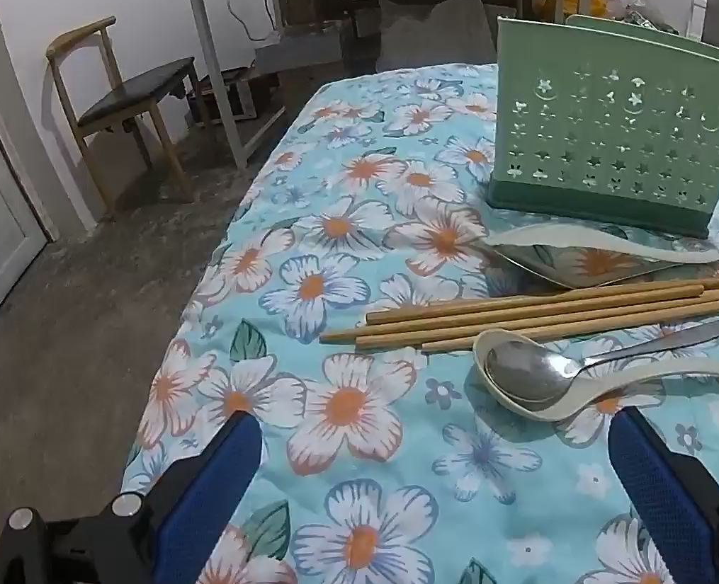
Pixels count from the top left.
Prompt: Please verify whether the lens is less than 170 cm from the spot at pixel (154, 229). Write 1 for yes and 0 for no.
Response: 1

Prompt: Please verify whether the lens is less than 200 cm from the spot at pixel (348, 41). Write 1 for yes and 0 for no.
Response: 1

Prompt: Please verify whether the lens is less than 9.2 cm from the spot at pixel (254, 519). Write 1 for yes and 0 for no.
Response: 0

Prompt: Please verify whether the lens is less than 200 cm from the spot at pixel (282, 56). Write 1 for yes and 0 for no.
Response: 1

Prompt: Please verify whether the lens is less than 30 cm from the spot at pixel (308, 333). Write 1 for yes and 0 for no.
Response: 1

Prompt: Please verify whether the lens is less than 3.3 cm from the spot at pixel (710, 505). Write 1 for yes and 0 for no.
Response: 0

